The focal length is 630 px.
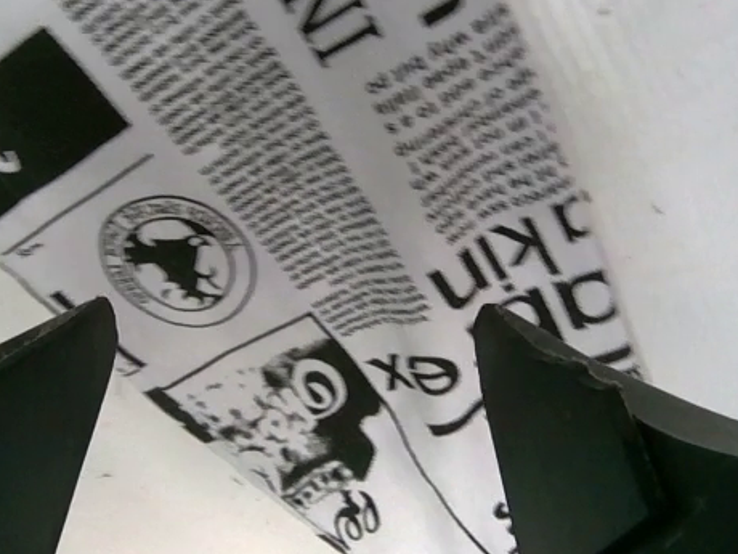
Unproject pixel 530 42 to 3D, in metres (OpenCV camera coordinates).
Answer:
(0.039, -0.057, 0.154)

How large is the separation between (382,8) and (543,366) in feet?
0.304

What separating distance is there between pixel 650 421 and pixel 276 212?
122mm

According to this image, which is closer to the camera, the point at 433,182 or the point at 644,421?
the point at 644,421

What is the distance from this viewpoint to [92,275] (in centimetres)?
19.2

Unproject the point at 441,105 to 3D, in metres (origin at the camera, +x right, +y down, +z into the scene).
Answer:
(0.019, -0.044, 0.163)

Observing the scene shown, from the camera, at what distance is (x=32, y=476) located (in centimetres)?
10.7

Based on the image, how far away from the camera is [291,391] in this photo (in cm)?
22.2

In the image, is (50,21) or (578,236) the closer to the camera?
(50,21)

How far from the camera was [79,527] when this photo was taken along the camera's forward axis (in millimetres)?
270

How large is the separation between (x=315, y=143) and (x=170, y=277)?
6.5cm

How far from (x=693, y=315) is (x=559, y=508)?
0.124 meters

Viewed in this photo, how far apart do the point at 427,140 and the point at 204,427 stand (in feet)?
0.447

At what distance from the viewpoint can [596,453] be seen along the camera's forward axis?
0.090 metres

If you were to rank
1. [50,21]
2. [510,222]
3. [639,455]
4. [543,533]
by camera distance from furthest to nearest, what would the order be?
[510,222] > [50,21] > [543,533] > [639,455]

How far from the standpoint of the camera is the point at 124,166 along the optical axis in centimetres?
17.1

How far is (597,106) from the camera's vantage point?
0.164 meters

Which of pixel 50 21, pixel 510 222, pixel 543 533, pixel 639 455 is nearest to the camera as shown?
pixel 639 455

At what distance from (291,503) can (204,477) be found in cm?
3.7

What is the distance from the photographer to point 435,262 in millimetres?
191

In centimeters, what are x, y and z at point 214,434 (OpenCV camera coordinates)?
(-5.8, 5.9, 23.4)

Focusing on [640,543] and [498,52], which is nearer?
[640,543]

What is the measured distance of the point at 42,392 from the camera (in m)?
0.110
